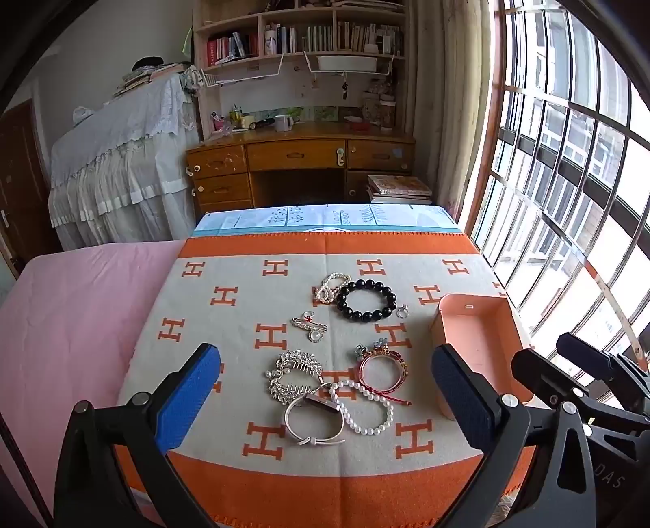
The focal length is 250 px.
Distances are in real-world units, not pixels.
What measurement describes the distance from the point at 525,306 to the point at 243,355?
2.996 feet

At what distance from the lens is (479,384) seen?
0.073m

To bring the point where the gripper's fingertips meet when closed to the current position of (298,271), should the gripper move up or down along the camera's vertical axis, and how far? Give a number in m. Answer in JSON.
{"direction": "up", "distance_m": 0.042}

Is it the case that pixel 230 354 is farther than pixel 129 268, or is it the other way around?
pixel 129 268

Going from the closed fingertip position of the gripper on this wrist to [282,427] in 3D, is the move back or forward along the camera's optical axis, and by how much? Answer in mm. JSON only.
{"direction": "forward", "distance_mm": 120}

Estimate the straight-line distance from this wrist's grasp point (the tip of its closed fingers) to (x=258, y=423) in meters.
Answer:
0.203

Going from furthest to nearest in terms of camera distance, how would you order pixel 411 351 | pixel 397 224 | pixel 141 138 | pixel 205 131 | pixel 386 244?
pixel 205 131
pixel 141 138
pixel 397 224
pixel 386 244
pixel 411 351

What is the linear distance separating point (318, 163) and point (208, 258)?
2.855ft

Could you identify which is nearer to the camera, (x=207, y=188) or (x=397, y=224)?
(x=397, y=224)

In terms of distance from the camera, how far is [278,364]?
304 millimetres

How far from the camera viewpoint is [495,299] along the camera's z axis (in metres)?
0.324

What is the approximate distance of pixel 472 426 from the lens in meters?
0.065

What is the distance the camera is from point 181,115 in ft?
3.426

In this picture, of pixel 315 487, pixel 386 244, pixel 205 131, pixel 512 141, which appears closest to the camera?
pixel 315 487

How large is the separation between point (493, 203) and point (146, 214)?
5.906 feet

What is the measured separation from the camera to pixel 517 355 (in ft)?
0.342

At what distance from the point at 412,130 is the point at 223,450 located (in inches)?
56.44

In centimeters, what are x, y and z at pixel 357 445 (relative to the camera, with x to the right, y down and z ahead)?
(3.8, 19.2, 23.3)

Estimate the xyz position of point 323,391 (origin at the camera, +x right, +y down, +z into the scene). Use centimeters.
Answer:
(0.0, 14.4, 28.6)

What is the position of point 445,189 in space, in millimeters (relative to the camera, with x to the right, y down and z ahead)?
(456, -322, 818)

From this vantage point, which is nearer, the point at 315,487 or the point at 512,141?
the point at 315,487

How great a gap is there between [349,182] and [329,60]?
70.7cm

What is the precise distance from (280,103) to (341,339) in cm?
161.9

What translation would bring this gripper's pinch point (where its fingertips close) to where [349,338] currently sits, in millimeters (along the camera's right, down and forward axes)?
(37, 55, 212)

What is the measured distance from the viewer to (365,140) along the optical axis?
1064 millimetres

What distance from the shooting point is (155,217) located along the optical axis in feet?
3.966

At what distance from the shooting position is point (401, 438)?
235 millimetres
